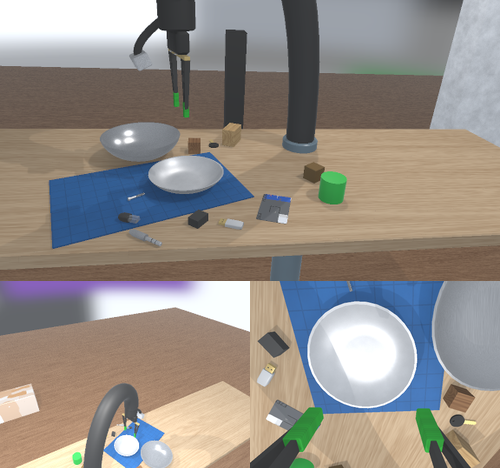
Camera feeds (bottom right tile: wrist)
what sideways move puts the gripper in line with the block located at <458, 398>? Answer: 12.0cm right, roughly.
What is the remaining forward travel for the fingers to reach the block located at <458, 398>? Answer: Something like 11.9cm.
